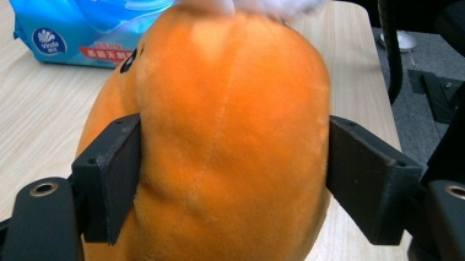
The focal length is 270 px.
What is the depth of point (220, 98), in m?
0.074
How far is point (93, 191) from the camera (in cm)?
6.3
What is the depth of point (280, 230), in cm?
7.4
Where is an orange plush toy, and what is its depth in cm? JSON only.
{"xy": [222, 81], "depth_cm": 7.5}
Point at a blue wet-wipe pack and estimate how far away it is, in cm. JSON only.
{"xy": [84, 22], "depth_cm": 23.3}
